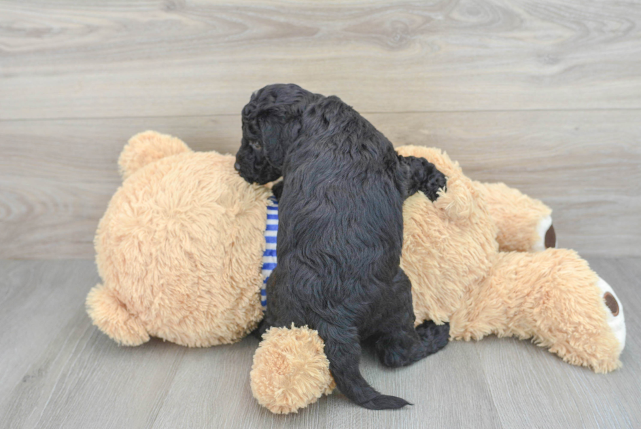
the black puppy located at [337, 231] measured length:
392 millimetres
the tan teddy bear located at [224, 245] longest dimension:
667 millimetres
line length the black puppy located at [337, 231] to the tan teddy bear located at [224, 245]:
185 millimetres
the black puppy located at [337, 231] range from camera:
876 millimetres
